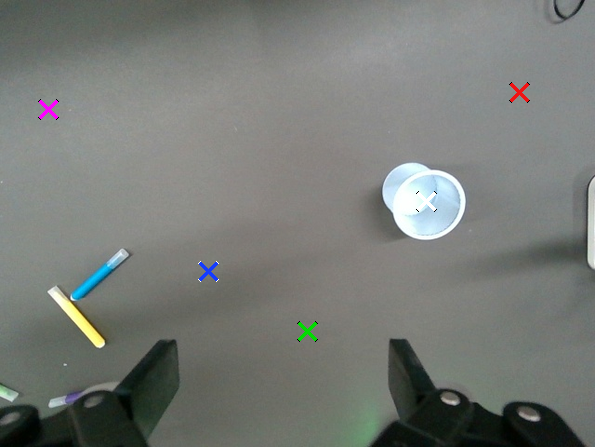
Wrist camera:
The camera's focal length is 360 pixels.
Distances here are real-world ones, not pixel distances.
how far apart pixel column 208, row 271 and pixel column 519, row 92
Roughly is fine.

21 inches

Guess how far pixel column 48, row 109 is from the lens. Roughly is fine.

20 inches

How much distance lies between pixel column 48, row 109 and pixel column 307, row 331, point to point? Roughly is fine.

21 inches

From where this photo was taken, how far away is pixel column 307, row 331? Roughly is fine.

24 inches

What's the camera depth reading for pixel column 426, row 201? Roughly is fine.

21 inches

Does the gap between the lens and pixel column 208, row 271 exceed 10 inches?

Yes

